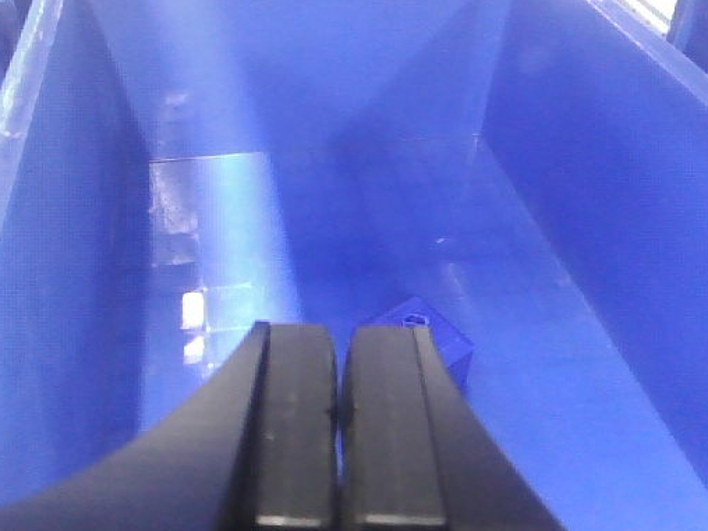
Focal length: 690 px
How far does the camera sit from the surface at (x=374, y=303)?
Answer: 46.1 cm.
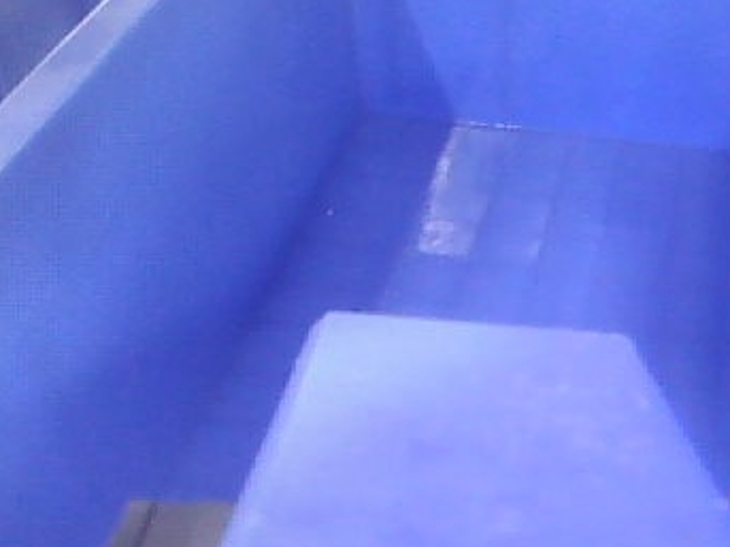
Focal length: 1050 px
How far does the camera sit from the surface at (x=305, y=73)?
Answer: 53.4 cm.
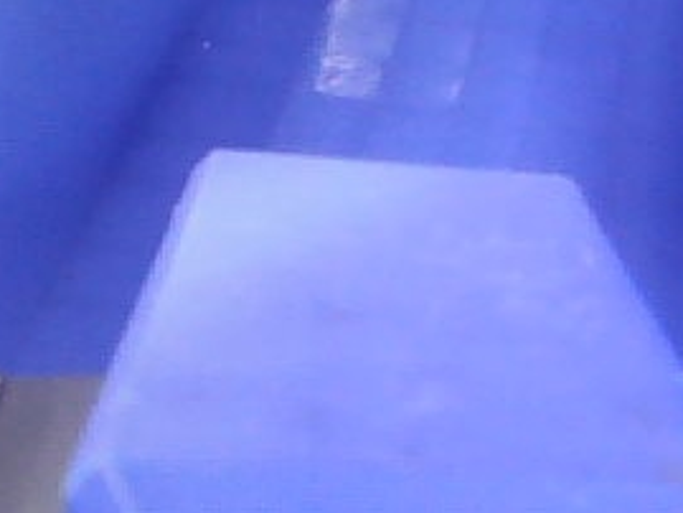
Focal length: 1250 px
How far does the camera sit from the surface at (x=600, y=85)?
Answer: 50.6 cm.
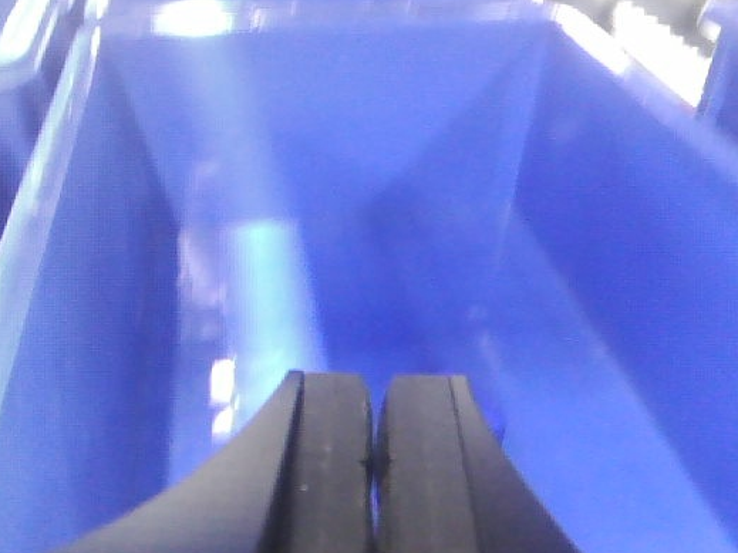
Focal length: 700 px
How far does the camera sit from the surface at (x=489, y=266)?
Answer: 55.4 cm.
